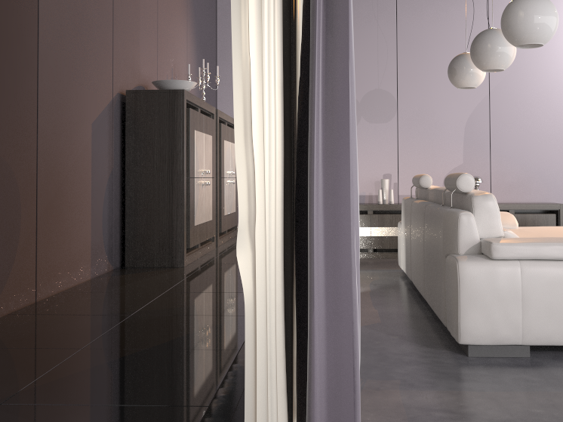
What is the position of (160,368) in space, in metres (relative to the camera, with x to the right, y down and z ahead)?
(-0.34, 0.44, 1.93)

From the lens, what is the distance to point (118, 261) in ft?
13.5

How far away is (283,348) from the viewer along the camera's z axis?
161 cm

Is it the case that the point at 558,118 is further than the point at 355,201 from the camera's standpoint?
Yes

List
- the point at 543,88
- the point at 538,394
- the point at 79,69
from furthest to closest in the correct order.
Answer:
the point at 543,88, the point at 79,69, the point at 538,394

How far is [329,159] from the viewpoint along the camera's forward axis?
1601 millimetres

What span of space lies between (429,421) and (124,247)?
7.99ft

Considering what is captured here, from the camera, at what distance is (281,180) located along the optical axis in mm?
1594

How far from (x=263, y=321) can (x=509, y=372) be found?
1.97m

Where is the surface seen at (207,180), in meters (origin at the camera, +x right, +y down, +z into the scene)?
(-0.52, -0.21, 4.70)

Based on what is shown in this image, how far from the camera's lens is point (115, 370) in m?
1.92

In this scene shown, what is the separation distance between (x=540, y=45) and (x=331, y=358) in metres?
2.73

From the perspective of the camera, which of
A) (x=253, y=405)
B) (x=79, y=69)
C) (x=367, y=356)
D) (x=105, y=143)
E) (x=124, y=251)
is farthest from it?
(x=124, y=251)

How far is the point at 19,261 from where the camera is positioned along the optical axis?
2.83 meters

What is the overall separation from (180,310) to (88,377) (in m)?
0.91

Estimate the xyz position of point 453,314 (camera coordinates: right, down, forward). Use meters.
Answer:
(0.81, 0.49, 3.19)

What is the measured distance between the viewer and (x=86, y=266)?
358cm

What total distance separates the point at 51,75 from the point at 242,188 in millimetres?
2249

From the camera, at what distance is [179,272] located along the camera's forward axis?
385cm

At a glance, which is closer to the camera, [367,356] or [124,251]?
[367,356]

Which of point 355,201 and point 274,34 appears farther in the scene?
point 355,201

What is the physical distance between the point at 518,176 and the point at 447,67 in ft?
4.64

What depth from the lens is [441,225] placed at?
11.5 feet
